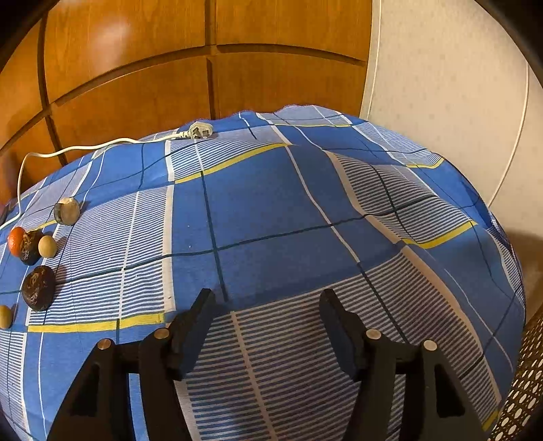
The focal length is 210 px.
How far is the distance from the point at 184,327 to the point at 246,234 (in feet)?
0.308

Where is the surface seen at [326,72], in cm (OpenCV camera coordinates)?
(14.2, -38.8, 36.4)

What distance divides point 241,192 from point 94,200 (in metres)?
0.191

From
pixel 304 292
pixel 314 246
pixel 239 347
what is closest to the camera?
pixel 239 347

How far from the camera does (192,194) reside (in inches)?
7.65

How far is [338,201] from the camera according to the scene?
0.190 metres

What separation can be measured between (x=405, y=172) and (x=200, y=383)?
13.32 inches

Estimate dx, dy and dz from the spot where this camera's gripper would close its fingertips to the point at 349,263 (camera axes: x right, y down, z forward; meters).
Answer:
(0.058, -0.017, 0.012)

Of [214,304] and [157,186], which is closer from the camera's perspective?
[214,304]

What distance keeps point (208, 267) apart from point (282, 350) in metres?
0.073

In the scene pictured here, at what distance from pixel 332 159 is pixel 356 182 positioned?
0.113ft

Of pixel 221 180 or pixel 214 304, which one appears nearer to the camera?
pixel 214 304

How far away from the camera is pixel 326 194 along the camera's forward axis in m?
0.194

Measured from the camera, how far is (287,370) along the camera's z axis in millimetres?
92

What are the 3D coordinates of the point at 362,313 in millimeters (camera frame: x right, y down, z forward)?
(60, 48, 115)

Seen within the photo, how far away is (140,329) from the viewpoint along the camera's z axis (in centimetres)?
10.2

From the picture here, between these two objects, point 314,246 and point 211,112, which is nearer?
point 314,246

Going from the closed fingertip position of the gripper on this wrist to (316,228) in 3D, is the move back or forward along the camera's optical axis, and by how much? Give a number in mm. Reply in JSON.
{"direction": "forward", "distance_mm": 36}

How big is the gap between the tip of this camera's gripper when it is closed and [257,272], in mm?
16

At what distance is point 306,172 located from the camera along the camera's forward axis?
20.1 cm

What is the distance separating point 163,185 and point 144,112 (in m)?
0.253

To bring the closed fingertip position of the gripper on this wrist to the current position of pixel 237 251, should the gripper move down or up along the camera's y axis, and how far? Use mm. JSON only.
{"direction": "up", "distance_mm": 26}

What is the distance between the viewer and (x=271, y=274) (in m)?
0.135

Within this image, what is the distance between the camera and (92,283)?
12.0 centimetres

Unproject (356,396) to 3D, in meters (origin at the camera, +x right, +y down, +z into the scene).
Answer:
(0.047, 0.085, 0.079)

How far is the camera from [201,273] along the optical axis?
0.438 ft

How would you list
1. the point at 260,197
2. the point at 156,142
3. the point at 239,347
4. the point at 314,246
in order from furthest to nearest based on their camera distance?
1. the point at 156,142
2. the point at 260,197
3. the point at 314,246
4. the point at 239,347
